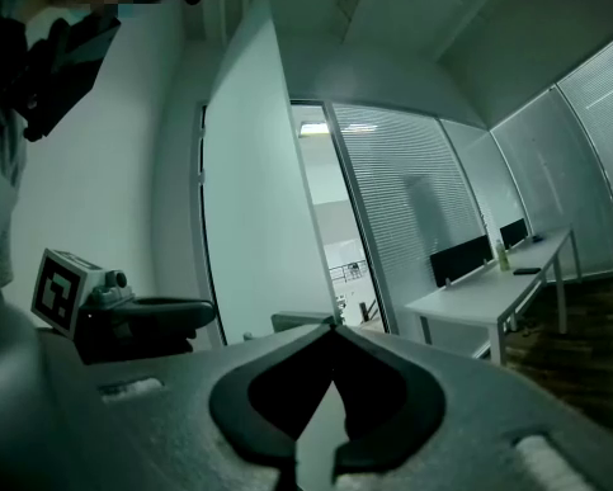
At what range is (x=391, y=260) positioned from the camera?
110.1cm

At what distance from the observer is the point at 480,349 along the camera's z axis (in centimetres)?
109.5

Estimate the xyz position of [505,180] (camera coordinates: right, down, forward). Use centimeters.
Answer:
(233.6, -72.3, 145.6)

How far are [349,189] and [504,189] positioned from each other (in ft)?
6.549

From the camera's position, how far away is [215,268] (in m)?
0.935

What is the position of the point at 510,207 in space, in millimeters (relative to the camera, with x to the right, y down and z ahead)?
(2266, -375, 1397)

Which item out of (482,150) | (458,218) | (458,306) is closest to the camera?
(458,306)

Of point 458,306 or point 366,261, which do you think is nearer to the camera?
point 458,306

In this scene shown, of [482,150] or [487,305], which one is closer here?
[487,305]

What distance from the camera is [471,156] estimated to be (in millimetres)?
1392

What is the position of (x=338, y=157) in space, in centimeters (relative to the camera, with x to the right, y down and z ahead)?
(19.9, -57.3, 115.5)

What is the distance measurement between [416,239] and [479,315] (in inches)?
26.70

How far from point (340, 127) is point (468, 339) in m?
1.879

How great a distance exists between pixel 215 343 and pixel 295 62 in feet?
6.655

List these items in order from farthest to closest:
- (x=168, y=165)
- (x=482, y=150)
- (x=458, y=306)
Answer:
(x=482, y=150) > (x=168, y=165) > (x=458, y=306)

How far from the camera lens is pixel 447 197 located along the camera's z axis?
1.259 m

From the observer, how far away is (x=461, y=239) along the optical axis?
121.9cm

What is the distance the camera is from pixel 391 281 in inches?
42.61

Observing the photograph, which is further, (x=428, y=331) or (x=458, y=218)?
(x=458, y=218)

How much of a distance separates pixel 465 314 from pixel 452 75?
326.8cm

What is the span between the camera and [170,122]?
98.1 centimetres

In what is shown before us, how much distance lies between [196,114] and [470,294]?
197.0cm

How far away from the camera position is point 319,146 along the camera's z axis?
233.2cm
